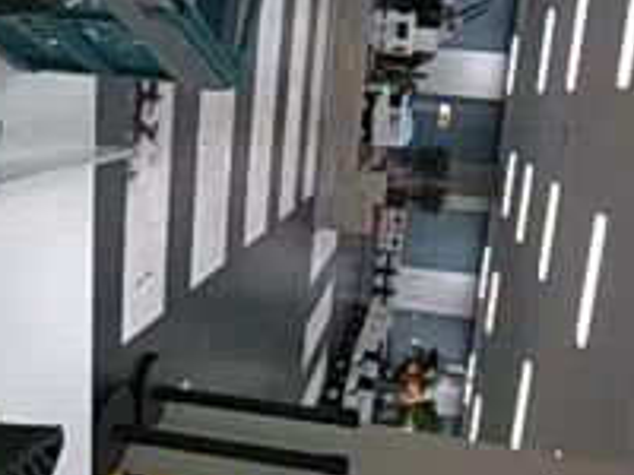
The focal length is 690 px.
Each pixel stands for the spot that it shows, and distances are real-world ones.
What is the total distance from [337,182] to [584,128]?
271.4 cm

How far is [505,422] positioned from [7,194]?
983.6 centimetres

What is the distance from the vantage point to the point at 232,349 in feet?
13.934

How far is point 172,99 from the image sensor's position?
9.073ft

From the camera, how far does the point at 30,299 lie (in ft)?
1.762

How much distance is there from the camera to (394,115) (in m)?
9.207

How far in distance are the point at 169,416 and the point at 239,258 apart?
1.221 meters

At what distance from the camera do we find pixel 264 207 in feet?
15.084

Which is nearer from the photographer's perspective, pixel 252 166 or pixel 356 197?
pixel 252 166

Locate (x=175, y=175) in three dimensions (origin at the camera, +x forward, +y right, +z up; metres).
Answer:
(2.900, -0.594, 0.262)

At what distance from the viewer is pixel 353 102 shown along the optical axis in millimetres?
7218

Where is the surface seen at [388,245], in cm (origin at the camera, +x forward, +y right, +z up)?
(1389.0, 143.7, -15.4)

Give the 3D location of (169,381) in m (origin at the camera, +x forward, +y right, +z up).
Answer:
(3.172, -0.674, -0.660)

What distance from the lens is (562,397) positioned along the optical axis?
22.341 feet

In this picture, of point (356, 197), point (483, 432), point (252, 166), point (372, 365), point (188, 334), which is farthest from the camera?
point (483, 432)

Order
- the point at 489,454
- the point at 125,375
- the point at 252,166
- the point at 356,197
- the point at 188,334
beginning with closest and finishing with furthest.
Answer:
the point at 125,375
the point at 489,454
the point at 188,334
the point at 252,166
the point at 356,197

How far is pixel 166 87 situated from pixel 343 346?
27.292ft

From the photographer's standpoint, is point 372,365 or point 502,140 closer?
point 372,365

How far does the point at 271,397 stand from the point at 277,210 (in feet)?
5.533

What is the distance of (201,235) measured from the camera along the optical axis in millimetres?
3356

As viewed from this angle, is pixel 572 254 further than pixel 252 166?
Yes

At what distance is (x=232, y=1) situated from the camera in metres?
0.459

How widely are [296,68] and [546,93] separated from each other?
5.793m
